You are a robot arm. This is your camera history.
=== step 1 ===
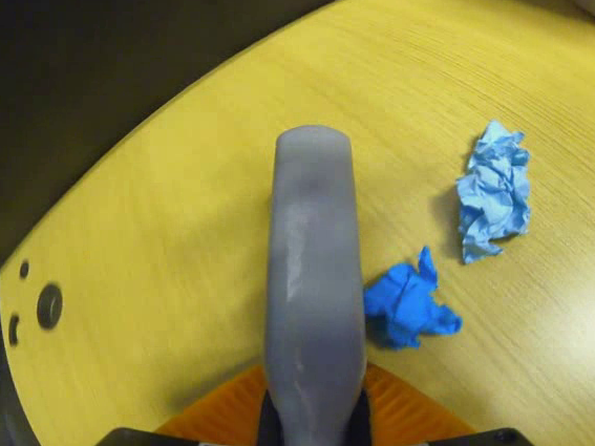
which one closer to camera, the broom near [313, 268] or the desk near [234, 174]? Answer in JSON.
{"estimate": "broom"}
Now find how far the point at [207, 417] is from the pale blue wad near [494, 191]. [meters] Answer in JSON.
{"estimate_m": 0.172}
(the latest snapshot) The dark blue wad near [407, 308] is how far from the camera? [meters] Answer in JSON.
{"estimate_m": 0.138}
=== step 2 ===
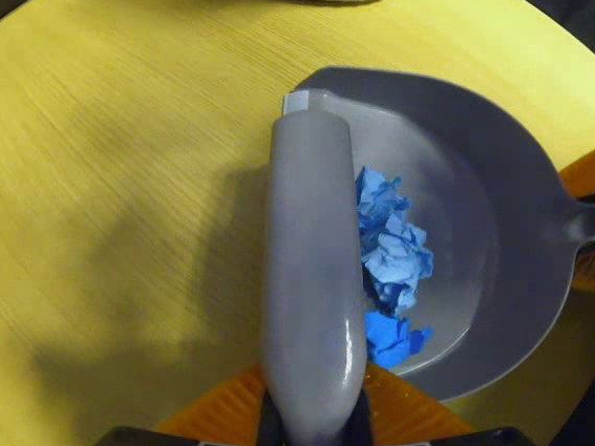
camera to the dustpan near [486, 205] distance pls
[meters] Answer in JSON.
{"estimate_m": 0.217}
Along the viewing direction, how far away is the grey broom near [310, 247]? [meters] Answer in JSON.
{"estimate_m": 0.123}
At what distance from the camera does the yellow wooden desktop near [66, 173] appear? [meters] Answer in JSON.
{"estimate_m": 0.195}
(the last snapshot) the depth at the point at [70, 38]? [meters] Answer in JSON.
{"estimate_m": 0.215}
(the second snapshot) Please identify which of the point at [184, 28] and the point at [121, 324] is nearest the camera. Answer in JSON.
{"estimate": "point at [121, 324]"}
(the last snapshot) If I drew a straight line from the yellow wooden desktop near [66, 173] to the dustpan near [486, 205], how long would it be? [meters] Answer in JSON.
{"estimate_m": 0.303}
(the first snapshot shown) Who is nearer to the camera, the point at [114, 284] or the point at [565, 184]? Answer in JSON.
{"estimate": "point at [565, 184]"}
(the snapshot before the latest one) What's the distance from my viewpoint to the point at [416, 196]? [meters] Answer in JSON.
{"estimate_m": 0.183}
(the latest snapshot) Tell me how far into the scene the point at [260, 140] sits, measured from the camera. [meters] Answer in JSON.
{"estimate_m": 0.217}
